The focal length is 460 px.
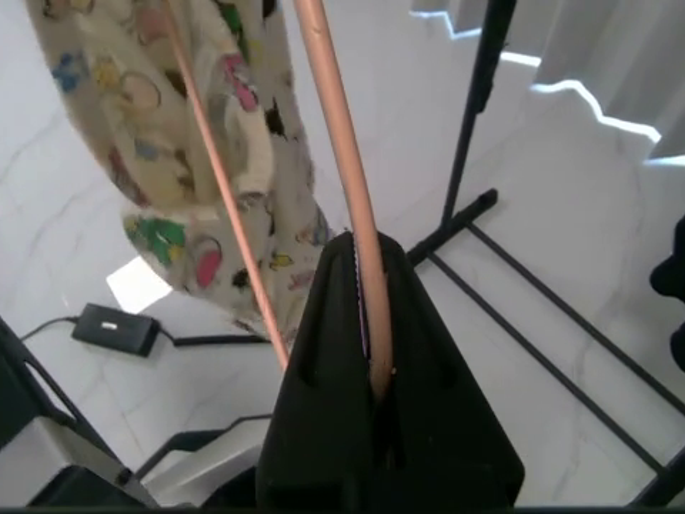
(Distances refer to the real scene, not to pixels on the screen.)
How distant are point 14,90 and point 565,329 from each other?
75.70 inches

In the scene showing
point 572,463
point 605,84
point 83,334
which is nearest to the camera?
point 572,463

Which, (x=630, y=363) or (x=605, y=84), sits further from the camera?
(x=605, y=84)

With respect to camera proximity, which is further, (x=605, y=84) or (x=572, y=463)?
(x=605, y=84)

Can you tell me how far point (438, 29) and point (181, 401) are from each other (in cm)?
145.5

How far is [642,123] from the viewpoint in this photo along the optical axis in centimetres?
136.7

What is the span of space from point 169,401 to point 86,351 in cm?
27.2

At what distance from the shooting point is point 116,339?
112.9cm

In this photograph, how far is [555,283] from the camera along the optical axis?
1183 millimetres

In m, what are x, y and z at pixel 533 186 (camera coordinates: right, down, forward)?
(0.534, -0.199, 1.318)

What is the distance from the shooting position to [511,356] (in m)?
1.103

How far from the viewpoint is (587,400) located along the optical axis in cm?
104.1

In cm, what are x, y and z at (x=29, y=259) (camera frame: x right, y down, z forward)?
(-90.6, 0.6, 127.3)

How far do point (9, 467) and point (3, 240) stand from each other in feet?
4.094

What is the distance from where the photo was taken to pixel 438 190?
1.328 meters

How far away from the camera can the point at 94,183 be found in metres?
1.371

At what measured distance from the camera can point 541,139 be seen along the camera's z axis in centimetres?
138.5

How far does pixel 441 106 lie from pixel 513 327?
73.4 centimetres

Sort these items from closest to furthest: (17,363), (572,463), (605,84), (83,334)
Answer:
1. (17,363)
2. (572,463)
3. (83,334)
4. (605,84)

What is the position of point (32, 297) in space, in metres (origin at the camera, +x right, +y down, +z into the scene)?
(-0.860, 0.113, 1.220)

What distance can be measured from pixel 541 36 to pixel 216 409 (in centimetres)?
143.8

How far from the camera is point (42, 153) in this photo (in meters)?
1.434

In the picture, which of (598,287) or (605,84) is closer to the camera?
(598,287)
